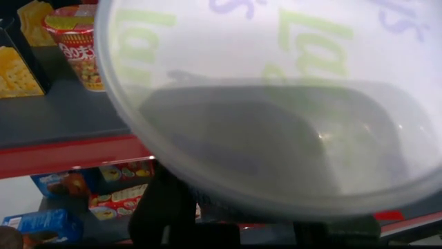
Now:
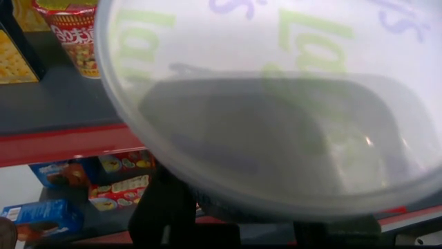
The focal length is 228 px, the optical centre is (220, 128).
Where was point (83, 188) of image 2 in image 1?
[83, 197]
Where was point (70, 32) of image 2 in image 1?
[76, 49]
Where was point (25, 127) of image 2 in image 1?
[32, 139]
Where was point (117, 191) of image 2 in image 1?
[117, 201]
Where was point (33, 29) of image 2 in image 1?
[39, 44]
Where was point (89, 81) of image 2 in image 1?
[93, 95]
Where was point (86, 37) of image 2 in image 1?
[92, 54]
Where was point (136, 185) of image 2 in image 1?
[135, 194]
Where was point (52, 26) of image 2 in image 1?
[60, 44]
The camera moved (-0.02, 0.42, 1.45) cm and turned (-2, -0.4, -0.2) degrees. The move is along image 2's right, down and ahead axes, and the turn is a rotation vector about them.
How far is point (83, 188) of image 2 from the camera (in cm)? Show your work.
In image 1: (83, 197)
Lens distortion: small
Corrected for the turn = (83, 197) rotated by (2, 0.4, 0.2) degrees = (86, 188)
Parallax in x = 86 − 83 = 3 px, too small to triangulate
Depth by eye ≈ 61.9 cm
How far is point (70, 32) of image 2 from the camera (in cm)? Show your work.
In image 1: (76, 49)
Lens distortion: small
Corrected for the turn = (76, 49) rotated by (2, 0.4, 0.2) degrees = (77, 40)
Parallax in y = 40 − 32 = 8 px, too small to triangulate
Depth by eye ≈ 27.2 cm
